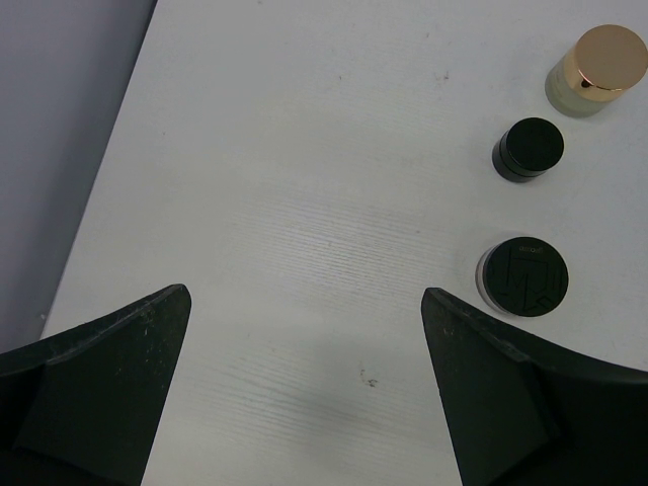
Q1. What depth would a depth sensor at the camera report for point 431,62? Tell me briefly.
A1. It's roughly 35.4 centimeters from the lens.

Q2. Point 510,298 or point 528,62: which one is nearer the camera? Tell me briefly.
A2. The closer one is point 510,298.

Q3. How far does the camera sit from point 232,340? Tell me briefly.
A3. 32.9 centimeters.

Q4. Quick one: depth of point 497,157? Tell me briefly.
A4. Roughly 32.7 centimeters from the viewpoint.

